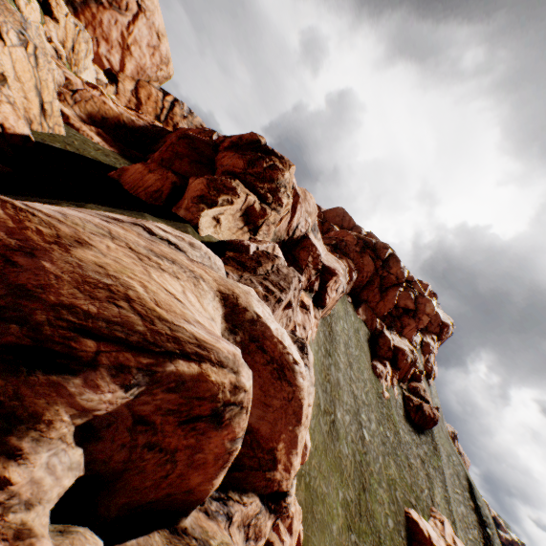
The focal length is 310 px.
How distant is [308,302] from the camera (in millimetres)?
27988

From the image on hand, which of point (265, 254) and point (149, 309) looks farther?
point (265, 254)

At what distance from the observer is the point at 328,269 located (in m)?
30.7

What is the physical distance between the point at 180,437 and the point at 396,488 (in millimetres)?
44346

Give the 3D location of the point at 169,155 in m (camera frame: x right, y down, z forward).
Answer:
(-6.93, -7.90, 20.64)

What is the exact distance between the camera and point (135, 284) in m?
4.47

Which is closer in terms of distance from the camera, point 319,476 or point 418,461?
point 319,476

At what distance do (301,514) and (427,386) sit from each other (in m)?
62.2

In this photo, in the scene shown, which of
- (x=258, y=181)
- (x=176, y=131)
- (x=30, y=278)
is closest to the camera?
(x=30, y=278)

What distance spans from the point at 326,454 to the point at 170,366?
95.3 feet

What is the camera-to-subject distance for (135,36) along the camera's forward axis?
57.0m

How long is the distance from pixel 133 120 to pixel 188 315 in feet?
144

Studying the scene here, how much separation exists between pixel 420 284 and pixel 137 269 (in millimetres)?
76644

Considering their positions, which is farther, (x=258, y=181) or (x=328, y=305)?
(x=328, y=305)

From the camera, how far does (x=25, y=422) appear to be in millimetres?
2863

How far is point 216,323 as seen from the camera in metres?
5.65

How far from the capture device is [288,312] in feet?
47.1

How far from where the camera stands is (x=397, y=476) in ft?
128

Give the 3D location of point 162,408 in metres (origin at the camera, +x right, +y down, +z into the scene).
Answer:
(-1.40, 1.71, 3.85)

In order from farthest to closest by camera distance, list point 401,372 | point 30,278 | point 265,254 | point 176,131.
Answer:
1. point 401,372
2. point 176,131
3. point 265,254
4. point 30,278

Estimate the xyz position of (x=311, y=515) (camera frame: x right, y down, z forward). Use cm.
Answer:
(283, 1793, 2243)

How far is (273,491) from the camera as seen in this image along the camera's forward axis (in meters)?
6.41

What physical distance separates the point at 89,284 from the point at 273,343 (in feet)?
12.7
